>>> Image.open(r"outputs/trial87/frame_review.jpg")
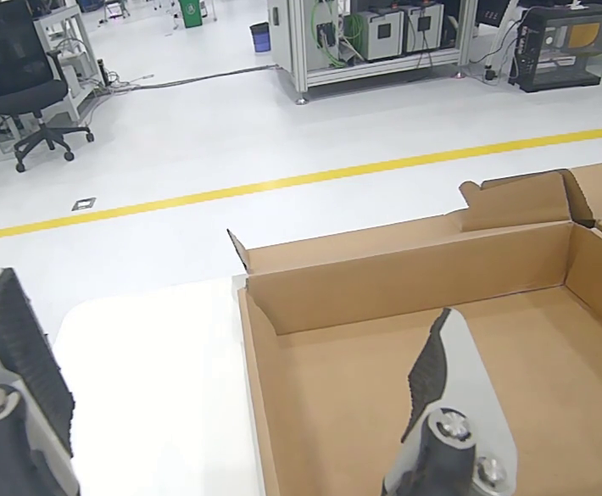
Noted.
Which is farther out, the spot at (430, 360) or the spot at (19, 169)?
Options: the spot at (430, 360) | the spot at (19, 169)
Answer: the spot at (19, 169)
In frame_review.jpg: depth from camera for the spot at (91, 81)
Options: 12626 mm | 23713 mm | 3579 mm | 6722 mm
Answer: 3579 mm
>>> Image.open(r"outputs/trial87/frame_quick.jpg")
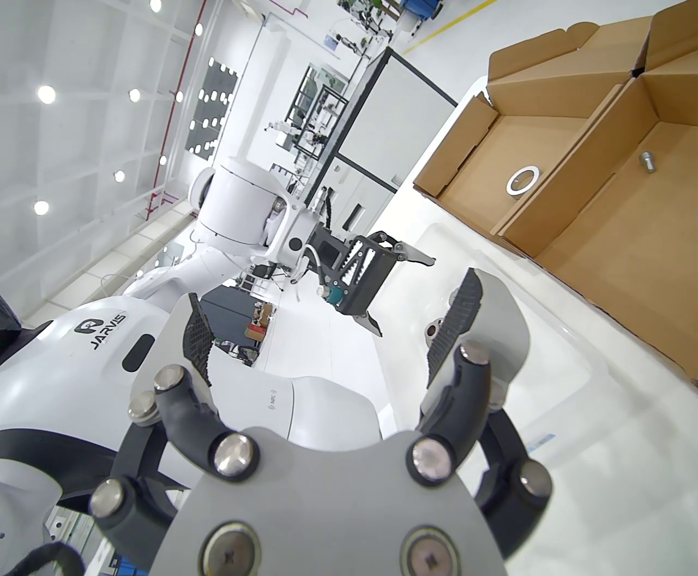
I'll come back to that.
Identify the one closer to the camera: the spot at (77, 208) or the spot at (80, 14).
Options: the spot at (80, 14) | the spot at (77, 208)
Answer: the spot at (80, 14)
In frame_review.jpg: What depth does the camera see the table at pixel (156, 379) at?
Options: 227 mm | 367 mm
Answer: 367 mm
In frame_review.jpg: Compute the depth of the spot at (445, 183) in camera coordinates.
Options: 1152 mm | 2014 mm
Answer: 2014 mm
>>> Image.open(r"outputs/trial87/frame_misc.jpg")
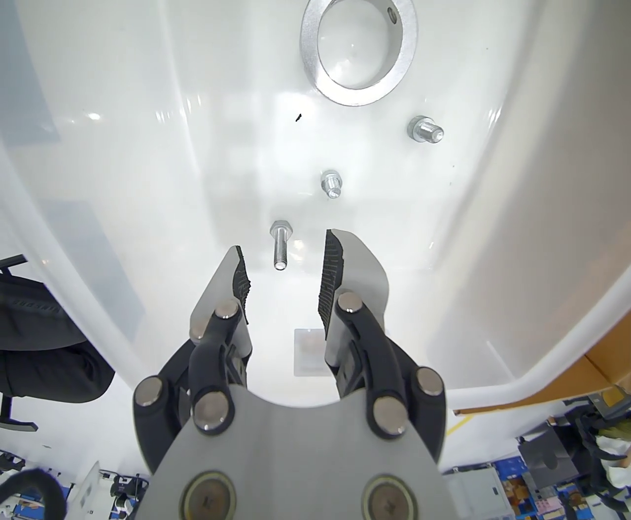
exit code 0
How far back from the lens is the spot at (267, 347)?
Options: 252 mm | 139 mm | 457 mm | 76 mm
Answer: 252 mm
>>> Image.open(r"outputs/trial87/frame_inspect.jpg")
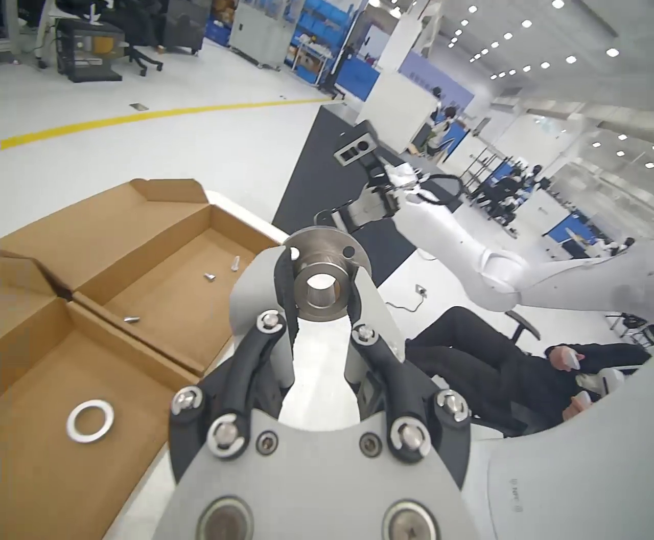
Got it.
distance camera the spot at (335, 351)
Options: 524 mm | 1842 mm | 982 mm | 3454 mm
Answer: 524 mm
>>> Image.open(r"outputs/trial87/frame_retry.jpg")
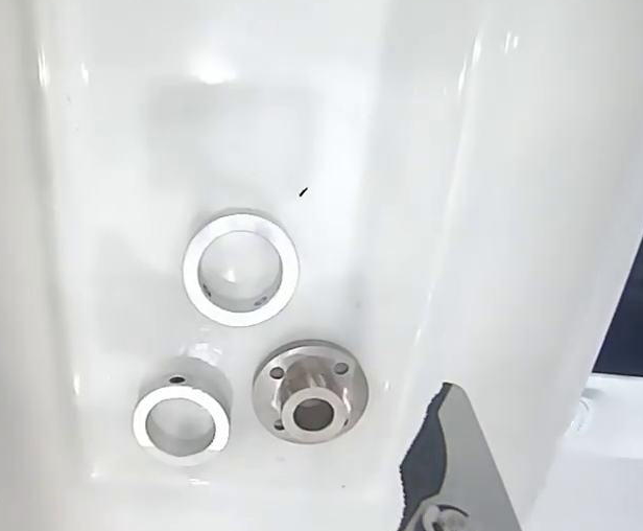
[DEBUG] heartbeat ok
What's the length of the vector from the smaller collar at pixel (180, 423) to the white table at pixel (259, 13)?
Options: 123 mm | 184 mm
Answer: 184 mm
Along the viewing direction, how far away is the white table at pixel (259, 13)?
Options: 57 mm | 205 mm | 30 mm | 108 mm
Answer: 205 mm
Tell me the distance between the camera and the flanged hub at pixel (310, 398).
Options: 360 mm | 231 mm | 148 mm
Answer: 231 mm
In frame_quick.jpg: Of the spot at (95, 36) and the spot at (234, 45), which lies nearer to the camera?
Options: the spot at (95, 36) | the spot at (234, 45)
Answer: the spot at (95, 36)
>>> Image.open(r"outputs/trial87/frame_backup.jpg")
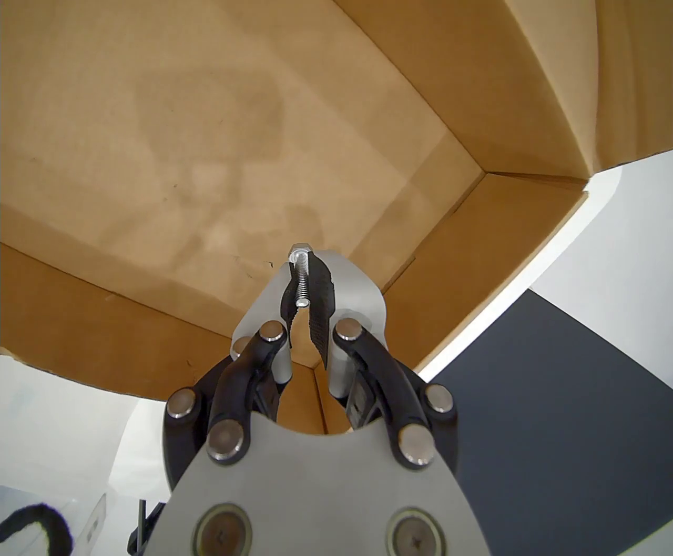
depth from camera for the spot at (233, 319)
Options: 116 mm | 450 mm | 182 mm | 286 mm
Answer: 182 mm
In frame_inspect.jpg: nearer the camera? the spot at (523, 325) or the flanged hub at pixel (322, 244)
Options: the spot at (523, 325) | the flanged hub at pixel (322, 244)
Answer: the flanged hub at pixel (322, 244)
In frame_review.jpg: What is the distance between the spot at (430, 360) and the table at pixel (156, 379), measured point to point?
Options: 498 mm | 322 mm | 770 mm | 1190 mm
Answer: 322 mm
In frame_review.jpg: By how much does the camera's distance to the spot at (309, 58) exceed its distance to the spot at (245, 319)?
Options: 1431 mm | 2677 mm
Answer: 2677 mm
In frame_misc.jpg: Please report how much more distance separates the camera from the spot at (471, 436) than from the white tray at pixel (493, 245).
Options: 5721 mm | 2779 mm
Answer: 2779 mm
